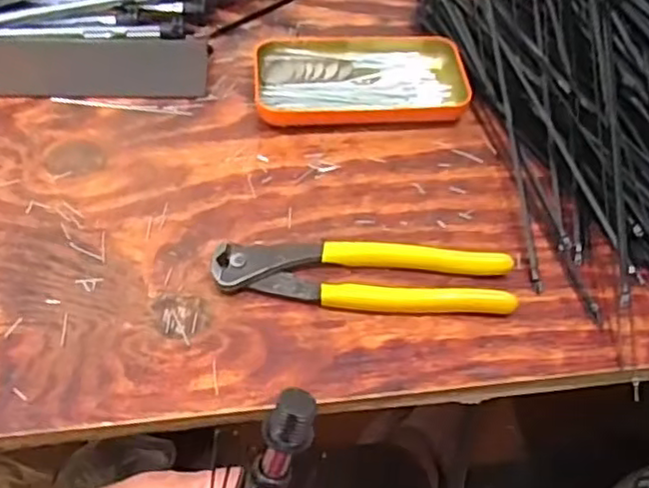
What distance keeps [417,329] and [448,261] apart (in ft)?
0.153

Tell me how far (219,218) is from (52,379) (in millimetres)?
129

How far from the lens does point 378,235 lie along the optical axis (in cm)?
40.4

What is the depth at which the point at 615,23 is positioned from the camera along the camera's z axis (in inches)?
17.68

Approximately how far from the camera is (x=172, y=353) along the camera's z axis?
0.351 m

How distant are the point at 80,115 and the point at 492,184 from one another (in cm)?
27.9

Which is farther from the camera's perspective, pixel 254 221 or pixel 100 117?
pixel 100 117

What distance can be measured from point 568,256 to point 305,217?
158 millimetres

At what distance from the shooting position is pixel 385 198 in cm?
42.0

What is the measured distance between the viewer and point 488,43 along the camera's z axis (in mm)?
467

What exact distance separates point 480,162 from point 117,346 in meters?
0.253

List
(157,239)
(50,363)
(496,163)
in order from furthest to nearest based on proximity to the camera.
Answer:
1. (496,163)
2. (157,239)
3. (50,363)

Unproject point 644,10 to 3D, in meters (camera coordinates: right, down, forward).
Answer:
(0.212, -0.154, 0.444)

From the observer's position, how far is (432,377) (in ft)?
1.150

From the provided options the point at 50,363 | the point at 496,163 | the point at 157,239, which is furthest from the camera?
the point at 496,163

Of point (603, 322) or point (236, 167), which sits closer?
point (603, 322)

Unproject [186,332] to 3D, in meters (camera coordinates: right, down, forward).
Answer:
(-0.074, 0.047, 0.358)

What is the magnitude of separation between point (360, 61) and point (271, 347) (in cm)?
23.4

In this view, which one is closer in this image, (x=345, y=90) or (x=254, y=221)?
(x=254, y=221)

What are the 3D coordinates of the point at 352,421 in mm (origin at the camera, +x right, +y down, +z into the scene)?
(47, 292, 1106)

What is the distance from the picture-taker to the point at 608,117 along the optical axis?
0.417m

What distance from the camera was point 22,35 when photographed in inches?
18.83

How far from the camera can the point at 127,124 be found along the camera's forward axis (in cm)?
45.1
